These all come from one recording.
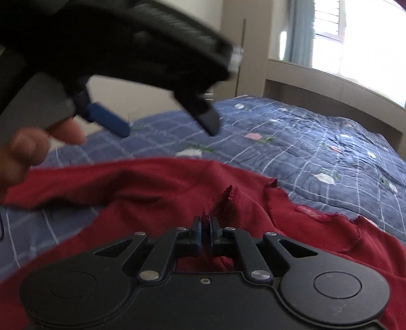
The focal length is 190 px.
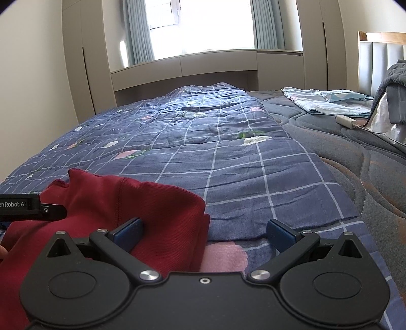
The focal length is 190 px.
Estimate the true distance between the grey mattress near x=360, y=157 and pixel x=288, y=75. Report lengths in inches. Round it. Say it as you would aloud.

sixty-one inches

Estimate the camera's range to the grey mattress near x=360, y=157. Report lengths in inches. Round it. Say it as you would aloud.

twelve inches

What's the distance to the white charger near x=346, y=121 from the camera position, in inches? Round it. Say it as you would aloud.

eighteen inches

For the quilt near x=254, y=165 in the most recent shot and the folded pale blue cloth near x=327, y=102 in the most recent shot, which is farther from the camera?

the folded pale blue cloth

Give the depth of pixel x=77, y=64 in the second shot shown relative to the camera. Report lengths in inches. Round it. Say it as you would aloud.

fifty-five inches

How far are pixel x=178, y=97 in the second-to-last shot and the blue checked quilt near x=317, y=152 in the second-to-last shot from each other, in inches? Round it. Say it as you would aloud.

nineteen inches

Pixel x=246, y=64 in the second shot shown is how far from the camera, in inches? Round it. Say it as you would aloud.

fifty-eight inches

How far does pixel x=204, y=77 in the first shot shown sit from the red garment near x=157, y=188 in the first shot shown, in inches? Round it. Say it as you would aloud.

seven inches

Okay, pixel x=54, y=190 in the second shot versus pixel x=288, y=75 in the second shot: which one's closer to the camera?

pixel x=54, y=190 in the second shot

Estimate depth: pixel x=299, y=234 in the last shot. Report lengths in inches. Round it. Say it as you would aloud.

four inches

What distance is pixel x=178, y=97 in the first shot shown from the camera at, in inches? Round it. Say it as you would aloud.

four inches

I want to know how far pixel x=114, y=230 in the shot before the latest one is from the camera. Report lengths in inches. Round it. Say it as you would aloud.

seven inches

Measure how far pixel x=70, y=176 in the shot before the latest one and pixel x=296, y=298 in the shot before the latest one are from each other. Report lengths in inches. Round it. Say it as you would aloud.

thirteen inches

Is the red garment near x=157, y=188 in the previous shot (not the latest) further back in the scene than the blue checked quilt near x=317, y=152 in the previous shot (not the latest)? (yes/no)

no

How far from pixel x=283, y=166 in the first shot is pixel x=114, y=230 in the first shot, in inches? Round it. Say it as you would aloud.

thirteen inches

